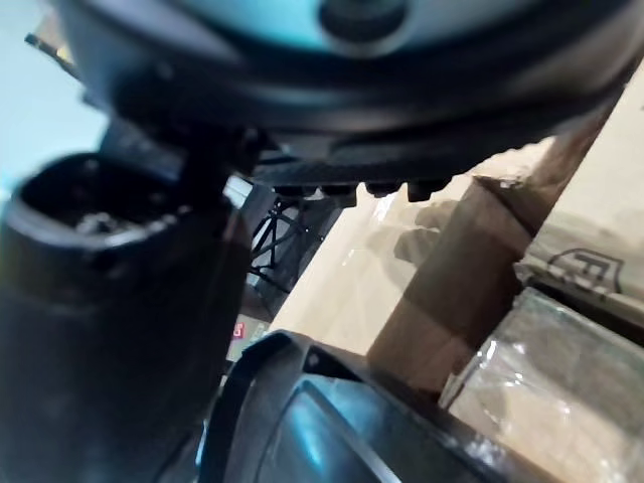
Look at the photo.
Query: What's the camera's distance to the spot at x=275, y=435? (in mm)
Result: 145 mm from the camera.
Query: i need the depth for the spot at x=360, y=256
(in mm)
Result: The depth is 196 mm.
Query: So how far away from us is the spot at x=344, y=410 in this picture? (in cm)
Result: About 11.3 cm.
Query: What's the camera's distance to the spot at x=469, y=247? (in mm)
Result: Its depth is about 143 mm.
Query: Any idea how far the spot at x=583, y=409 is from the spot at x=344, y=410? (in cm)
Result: Just about 7.4 cm.
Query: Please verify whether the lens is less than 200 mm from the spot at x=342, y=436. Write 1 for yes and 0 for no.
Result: 1
